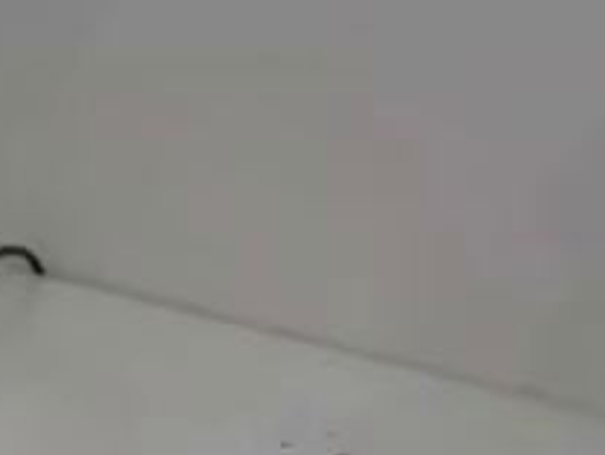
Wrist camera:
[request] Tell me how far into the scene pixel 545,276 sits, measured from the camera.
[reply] approximately 0.561 meters
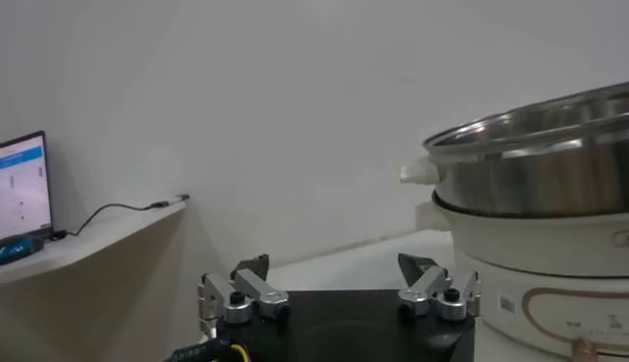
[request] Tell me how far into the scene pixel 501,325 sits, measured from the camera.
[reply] approximately 0.334 meters
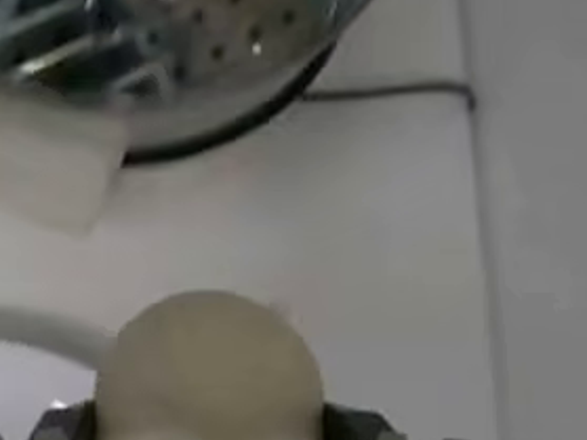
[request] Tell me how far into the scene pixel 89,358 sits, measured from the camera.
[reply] approximately 0.458 meters
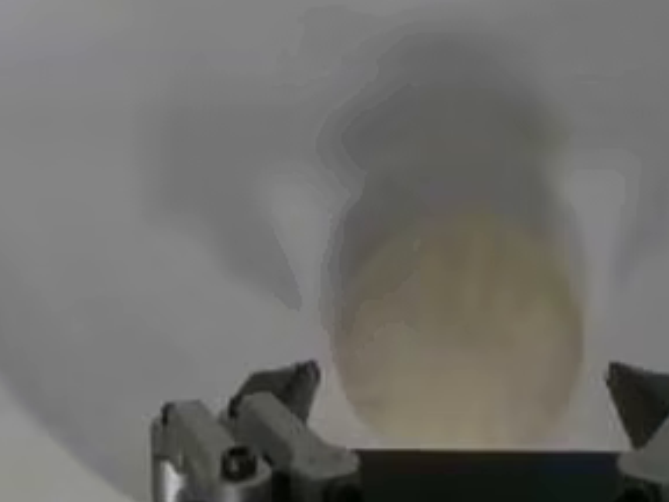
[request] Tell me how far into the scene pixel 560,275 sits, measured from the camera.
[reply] approximately 0.263 meters
